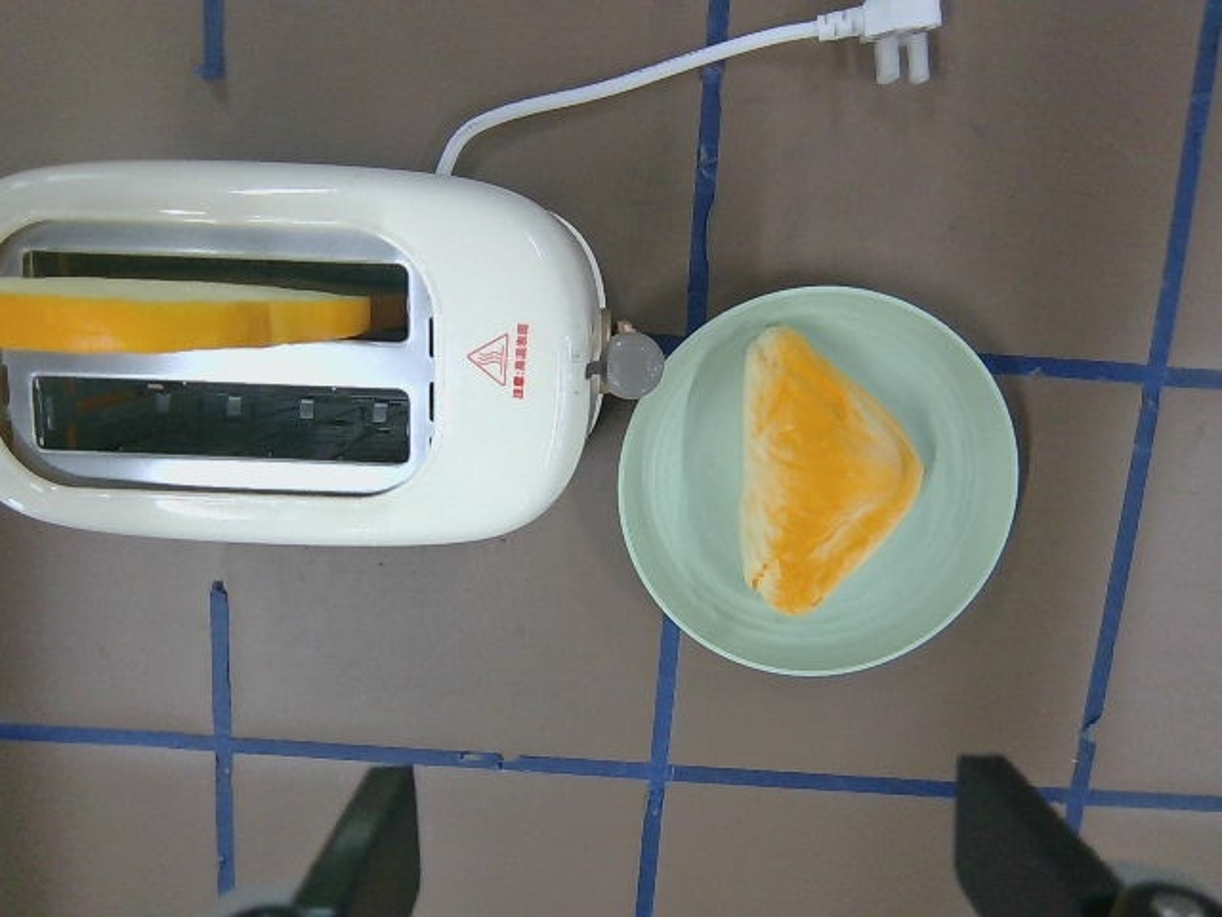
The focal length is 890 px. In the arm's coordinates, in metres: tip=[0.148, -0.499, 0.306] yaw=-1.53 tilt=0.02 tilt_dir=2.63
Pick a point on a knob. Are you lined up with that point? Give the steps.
Knob: at (634, 356)
Spot straight below the gripper: (645, 498)
Offset right in the image ≈ -0.005 m
Offset up in the image ≈ 0.074 m
Image right, in the arm's axes = (cos(yaw), sin(yaw)) = (cos(-1.53), sin(-1.53)) = (0.041, -0.999)
Image up, in the arm's axes = (-sin(yaw), cos(yaw)) = (0.999, 0.041)
Move = offset right × image right + offset up × image up = -0.005 × (0.041, -0.999) + 0.074 × (0.999, 0.041) = (0.074, 0.008) m
Target = tip + move = (0.148, -0.499) + (0.074, 0.008) = (0.222, -0.491) m
Length of the move = √(0.074² + 0.008²) = 0.074 m
Lined up (within 0.02 m)? 0.074 ≥ 0.02, so no
